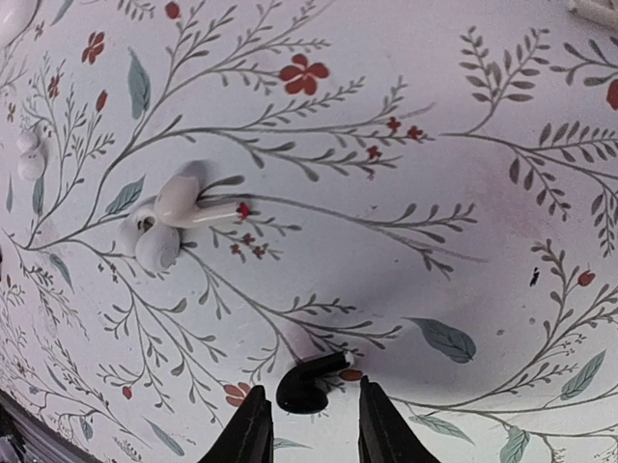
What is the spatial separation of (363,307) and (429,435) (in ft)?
0.202

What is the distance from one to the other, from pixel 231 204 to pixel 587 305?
12.3 centimetres

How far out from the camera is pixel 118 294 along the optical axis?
0.130 meters

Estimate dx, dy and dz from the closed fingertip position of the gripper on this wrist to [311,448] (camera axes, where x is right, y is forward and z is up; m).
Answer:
(-0.001, 0.025, -0.040)

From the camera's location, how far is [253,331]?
0.114m

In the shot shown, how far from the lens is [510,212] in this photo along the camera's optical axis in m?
0.084

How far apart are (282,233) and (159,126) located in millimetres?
61

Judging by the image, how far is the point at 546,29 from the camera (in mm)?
69

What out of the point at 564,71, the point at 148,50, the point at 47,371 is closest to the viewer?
the point at 564,71

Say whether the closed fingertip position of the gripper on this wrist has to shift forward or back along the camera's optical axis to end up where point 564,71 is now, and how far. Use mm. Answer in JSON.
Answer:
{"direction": "back", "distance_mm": 23}

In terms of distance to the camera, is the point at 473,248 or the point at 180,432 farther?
the point at 180,432

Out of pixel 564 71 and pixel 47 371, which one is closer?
pixel 564 71

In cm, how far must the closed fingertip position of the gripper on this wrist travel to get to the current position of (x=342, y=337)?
2.2

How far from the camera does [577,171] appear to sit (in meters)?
0.075

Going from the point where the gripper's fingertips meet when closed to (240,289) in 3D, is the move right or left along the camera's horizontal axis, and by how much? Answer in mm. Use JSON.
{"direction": "left", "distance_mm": 25}

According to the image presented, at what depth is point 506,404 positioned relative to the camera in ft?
0.307

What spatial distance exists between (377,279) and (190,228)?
0.064m

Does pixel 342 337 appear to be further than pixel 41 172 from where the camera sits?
No

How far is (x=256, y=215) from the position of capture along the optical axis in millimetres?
105

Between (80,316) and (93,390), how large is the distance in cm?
5.5

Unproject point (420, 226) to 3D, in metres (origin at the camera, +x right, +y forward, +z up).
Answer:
(0.032, 0.092, 0.001)

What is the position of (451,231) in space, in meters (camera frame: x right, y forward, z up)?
(0.041, 0.090, -0.001)

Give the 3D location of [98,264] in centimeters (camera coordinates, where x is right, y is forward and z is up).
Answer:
(-9.9, 13.1, -1.6)

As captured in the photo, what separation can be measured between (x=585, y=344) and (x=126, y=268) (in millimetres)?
182

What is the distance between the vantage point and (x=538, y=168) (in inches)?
3.11

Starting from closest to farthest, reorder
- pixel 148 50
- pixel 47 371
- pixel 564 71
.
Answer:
pixel 564 71 < pixel 148 50 < pixel 47 371

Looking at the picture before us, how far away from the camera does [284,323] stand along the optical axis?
110 millimetres
